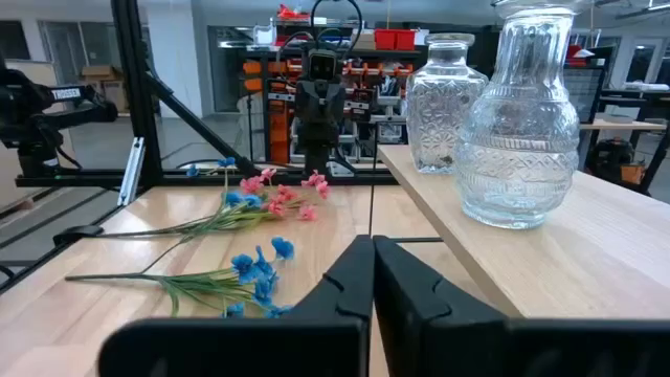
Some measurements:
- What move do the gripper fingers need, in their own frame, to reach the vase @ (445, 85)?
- Right by 0.086 meters, up by 0.038 meters and forward by 0.217 meters.
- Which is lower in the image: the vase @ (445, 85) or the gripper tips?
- The gripper tips.
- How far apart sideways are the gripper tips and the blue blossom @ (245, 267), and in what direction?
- Left by 0.111 meters.
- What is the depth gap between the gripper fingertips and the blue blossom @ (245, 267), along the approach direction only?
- 0.221 meters.
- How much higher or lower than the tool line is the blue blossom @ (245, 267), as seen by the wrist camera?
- Down by 0.155 meters.
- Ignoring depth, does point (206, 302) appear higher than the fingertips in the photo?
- No.
